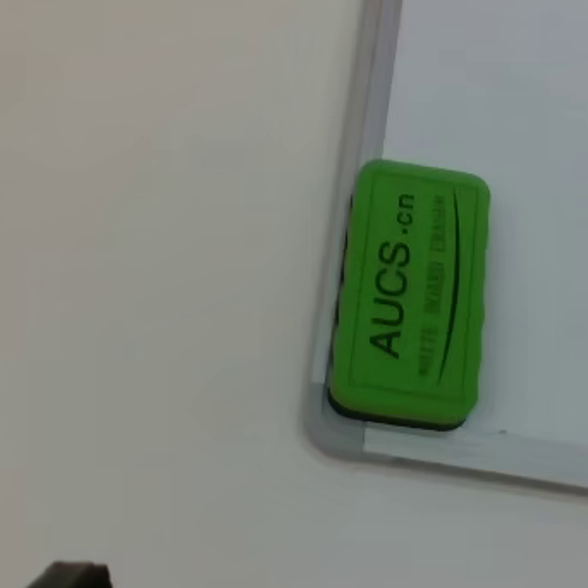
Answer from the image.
Please work out how wide the eraser seen at <410, 294> is.
1. 1.6 cm
2. 0.8 cm
3. 3.0 cm
4. 5.5 cm
4.
What's the range from the camera to the eraser seen at <410, 294>?
1. 125.7 cm
2. 221.9 cm
3. 71.2 cm
4. 40.3 cm
4.
